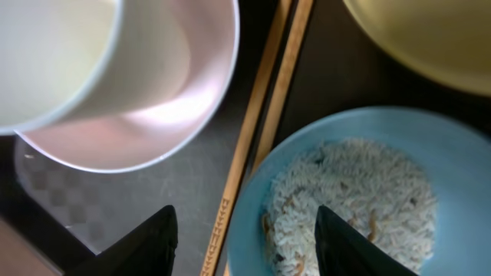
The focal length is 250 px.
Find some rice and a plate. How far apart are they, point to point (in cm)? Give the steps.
Rice: at (355, 175), depth ≈ 14.1 cm
Plate: at (116, 144), depth ≈ 13.3 cm
Gap across the image ≈ 13.3 cm
Depth gap = 14.1 − 13.3 = 0.8 cm
Distance = √(gap across the image² + depth gap²) = √(13.3² + 0.8²) = 13.3 cm
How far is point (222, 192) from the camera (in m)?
0.154
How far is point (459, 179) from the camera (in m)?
0.122
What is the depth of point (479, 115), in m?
0.135
